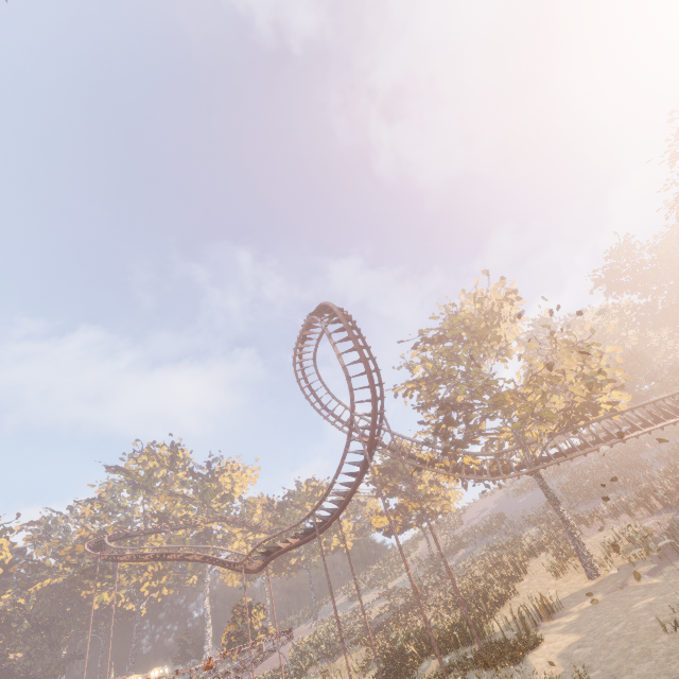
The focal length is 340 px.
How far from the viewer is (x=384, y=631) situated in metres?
31.5

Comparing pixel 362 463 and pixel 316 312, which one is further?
pixel 316 312

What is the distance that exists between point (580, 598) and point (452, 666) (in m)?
9.24

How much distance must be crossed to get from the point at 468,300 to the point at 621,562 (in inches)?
787

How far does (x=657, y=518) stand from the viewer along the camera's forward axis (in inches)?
918

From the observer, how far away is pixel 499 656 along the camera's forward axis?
13070 mm

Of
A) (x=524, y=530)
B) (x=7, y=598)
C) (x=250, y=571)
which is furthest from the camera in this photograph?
(x=7, y=598)

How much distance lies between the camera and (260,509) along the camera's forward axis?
67.6 m

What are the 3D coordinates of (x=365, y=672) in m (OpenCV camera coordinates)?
(1.98, 25.40, 25.92)

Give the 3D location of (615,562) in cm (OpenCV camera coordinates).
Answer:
(1680, 1358, 2064)

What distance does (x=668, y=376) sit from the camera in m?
42.7

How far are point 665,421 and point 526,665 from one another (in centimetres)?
2108

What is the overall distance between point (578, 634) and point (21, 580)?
9030 cm

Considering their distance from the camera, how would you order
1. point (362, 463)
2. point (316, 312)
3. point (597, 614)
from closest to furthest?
point (597, 614) → point (362, 463) → point (316, 312)

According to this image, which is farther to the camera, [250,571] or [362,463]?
[250,571]

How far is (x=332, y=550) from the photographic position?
5681cm

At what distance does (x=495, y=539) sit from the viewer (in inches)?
1591

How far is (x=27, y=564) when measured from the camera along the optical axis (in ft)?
217

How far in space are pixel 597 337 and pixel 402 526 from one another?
4693 cm

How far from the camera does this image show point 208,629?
186ft

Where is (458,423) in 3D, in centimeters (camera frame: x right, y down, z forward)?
(797, 563, 2266)

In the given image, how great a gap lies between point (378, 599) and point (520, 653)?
41025mm

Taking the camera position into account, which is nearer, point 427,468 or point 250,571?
point 427,468
